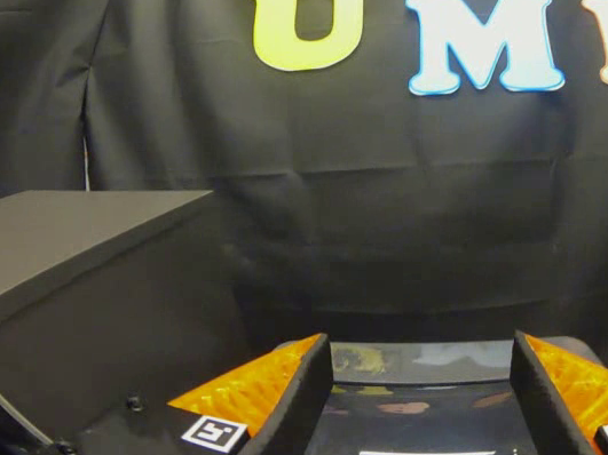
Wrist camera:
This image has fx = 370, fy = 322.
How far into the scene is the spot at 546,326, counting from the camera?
79 cm.
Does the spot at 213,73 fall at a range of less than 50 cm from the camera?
No.
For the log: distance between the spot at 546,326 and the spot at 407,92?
76 cm.
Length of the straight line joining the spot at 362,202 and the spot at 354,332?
39 cm.
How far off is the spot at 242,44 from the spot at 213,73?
11 cm.
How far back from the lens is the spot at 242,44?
86 cm.
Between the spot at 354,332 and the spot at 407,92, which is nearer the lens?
The spot at 407,92.
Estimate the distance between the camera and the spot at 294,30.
82 cm.
